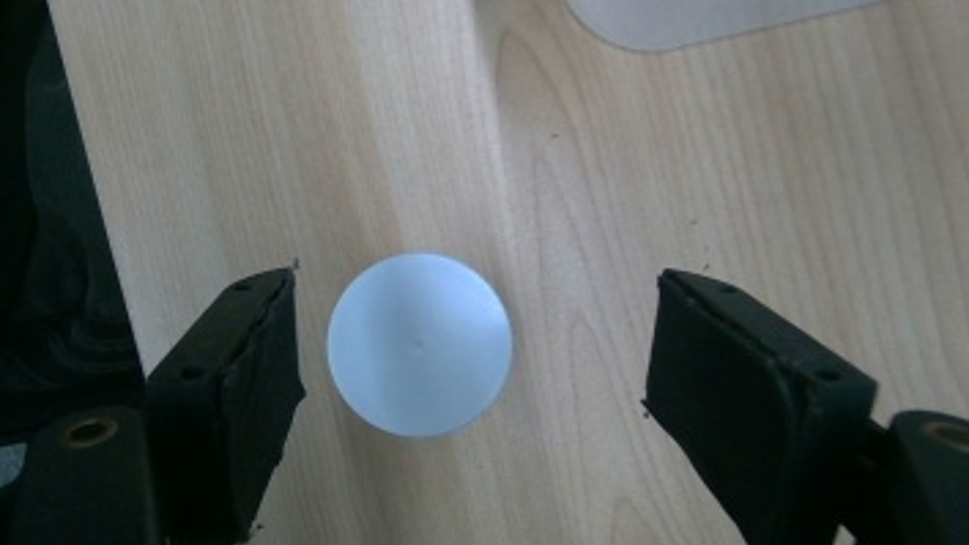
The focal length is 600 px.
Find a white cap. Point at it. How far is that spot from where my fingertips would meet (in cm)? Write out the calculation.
Where the fingertips would meet: pixel (469, 316), depth ≈ 11.2 cm
White cap: pixel (417, 332), depth ≈ 12.7 cm
Ahead = object depth - fingertip depth = 12.7 - 11.2 = 1.5 cm
Right of the fingertips ≈ -1.0 cm
Down from the fingertips ≈ 0.5 cm
Distance = sqrt(ahead^2 + right^2 + down^2) = sqrt(1.5^2 + (-1.0)^2 + 0.5^2) = 1.9 cm
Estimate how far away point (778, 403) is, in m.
0.070
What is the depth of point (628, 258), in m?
0.181
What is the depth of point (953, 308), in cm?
18.2
